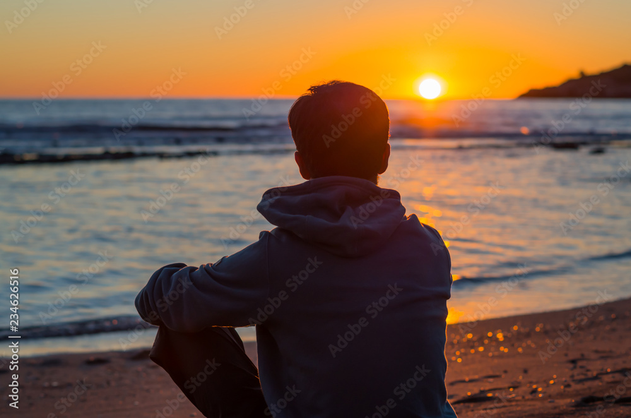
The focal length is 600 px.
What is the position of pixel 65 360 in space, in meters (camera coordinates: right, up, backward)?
(-1.75, -1.06, -4.21)

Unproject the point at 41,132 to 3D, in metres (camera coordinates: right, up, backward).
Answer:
(-13.68, 3.80, -30.00)

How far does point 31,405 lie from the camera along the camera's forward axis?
3.50 metres

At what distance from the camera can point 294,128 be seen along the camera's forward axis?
1.48 m

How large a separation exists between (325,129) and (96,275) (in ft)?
17.3

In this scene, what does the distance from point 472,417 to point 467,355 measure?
1.20 meters

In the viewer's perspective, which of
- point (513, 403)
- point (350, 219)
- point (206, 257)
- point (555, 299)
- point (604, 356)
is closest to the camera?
point (350, 219)

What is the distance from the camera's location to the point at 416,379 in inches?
57.0

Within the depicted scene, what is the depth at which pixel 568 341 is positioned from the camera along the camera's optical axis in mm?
4512

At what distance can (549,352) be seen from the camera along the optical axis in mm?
4266

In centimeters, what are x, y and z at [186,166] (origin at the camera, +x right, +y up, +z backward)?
(-388, 128, -1805)

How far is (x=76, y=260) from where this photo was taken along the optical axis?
6.65 meters

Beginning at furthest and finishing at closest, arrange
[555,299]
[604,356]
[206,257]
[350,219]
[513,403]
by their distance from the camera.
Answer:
[206,257]
[555,299]
[604,356]
[513,403]
[350,219]

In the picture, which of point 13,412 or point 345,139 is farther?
point 13,412

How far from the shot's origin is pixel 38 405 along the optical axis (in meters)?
3.51

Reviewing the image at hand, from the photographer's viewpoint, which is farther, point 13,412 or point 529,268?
point 529,268

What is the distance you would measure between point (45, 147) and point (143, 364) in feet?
71.4

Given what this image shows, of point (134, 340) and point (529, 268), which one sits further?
point (529, 268)

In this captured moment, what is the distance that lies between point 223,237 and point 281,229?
6522 millimetres

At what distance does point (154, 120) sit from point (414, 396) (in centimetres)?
4231

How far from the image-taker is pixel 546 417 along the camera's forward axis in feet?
9.84

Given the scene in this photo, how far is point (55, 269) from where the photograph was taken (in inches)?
247

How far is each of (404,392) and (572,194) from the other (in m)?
12.3
